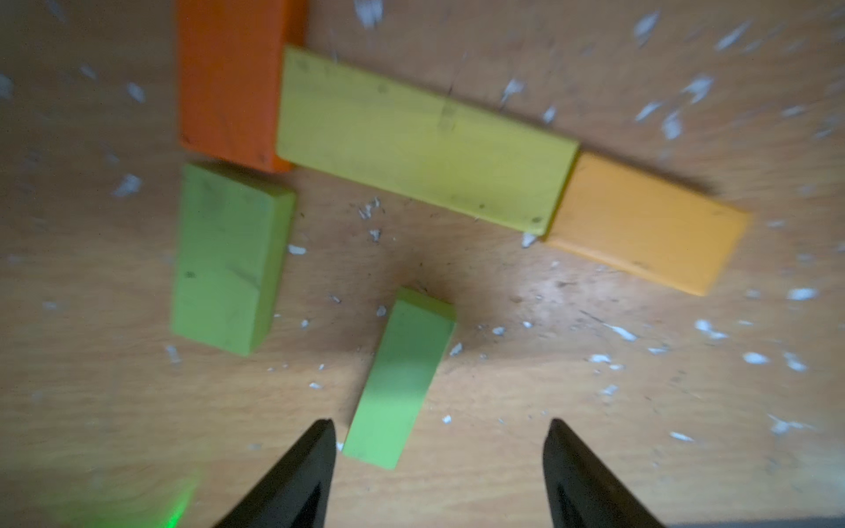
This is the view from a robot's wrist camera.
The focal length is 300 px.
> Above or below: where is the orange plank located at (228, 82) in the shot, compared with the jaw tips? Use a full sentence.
The orange plank located at (228, 82) appears above the jaw tips in the shot.
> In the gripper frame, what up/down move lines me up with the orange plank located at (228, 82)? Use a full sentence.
The up/down offset of the orange plank located at (228, 82) from the tool axis, in the end effector's frame, is 94 mm up.
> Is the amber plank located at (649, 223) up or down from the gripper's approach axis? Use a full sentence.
In gripper coordinates, pointing straight at the amber plank located at (649, 223) requires the gripper to move up.
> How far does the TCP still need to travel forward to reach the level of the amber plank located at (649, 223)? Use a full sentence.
The amber plank located at (649, 223) lies ahead of the gripper tips, along the gripper axis, by 28 mm.
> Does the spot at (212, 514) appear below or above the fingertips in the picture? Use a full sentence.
In the picture, the spot at (212, 514) is below the fingertips.
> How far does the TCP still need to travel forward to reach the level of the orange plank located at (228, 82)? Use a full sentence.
The orange plank located at (228, 82) lies ahead of the gripper tips, along the gripper axis, by 35 mm.
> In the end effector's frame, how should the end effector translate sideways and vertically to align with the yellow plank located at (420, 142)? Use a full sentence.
To line the gripper up with the yellow plank located at (420, 142) in its own frame, it should move 4 mm to the left and 79 mm up.
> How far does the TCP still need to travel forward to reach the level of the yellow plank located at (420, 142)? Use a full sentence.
The yellow plank located at (420, 142) lies ahead of the gripper tips, along the gripper axis, by 33 mm.
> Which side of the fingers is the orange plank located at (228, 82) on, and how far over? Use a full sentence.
In the left-right direction, the orange plank located at (228, 82) is displaced from the claw by 58 mm to the left.
